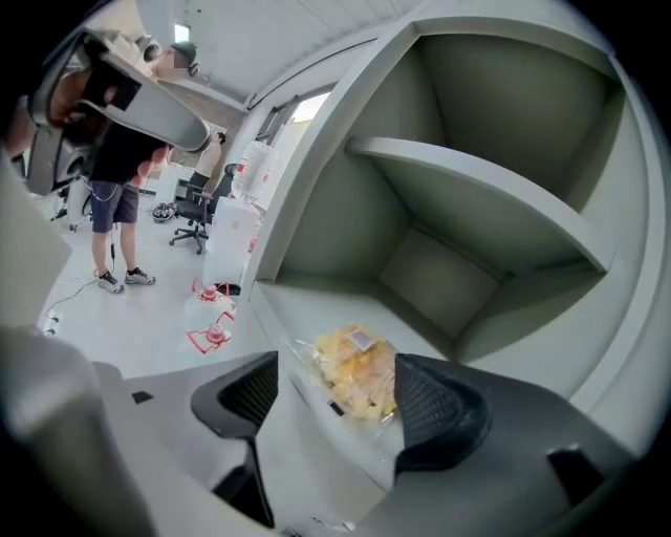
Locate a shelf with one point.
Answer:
(472, 188)

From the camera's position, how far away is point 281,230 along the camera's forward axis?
15.5 centimetres

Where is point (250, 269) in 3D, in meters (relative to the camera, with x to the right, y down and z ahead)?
(-0.104, -0.004, 0.179)

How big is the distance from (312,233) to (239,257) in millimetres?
1222

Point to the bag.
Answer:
[350, 368]

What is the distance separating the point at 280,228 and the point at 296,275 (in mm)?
110

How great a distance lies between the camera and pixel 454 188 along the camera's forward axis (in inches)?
5.48

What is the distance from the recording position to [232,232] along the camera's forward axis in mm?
1029

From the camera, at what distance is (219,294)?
0.710 metres

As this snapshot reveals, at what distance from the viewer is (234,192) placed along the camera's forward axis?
984 millimetres

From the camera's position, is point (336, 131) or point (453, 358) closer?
point (336, 131)

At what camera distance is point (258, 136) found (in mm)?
2251

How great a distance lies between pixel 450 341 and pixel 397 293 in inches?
7.79

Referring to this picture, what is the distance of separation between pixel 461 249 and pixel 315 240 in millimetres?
375

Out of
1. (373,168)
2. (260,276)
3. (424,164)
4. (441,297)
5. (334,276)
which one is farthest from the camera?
(441,297)

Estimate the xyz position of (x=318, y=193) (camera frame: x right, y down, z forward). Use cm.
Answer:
(-2.3, -10.4, 19.7)

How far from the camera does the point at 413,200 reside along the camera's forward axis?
0.276m

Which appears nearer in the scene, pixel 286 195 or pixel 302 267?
pixel 286 195

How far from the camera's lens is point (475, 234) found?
0.707ft
